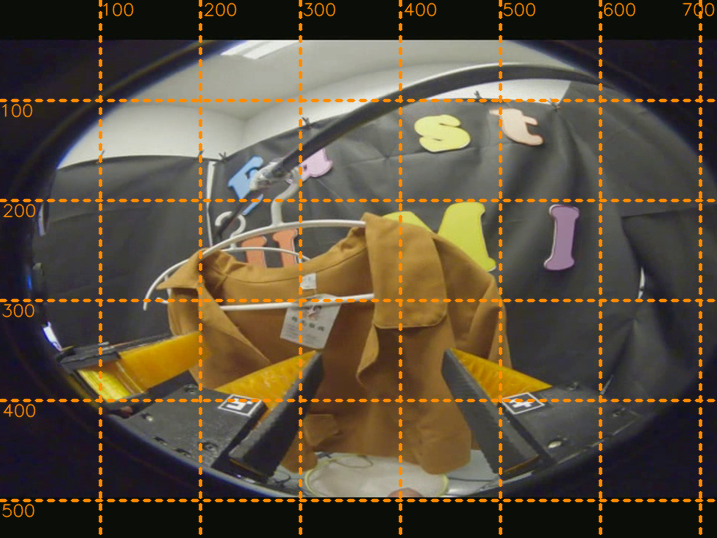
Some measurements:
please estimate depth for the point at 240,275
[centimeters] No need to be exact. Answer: About 23 centimeters.
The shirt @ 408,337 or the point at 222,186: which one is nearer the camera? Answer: The shirt @ 408,337.
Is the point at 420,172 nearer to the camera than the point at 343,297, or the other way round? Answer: The point at 343,297.
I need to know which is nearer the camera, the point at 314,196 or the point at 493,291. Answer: The point at 493,291.
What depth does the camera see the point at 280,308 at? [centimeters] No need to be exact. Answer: About 22 centimeters.
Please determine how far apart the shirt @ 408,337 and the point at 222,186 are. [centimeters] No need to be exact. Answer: About 98 centimeters.
